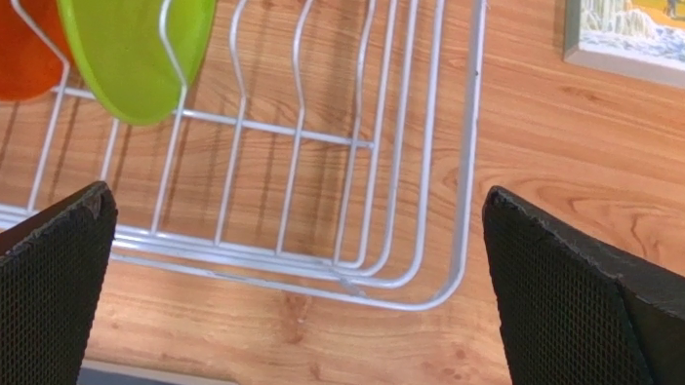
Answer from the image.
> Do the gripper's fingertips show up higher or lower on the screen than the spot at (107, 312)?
In the photo, the gripper's fingertips appear higher than the spot at (107, 312).
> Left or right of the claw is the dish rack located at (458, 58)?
It's right for the dish rack located at (458, 58).
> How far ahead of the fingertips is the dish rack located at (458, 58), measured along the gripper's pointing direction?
Close to 19.1 centimeters.
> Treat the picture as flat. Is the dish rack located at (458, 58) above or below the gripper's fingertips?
In the picture, the dish rack located at (458, 58) is above the gripper's fingertips.
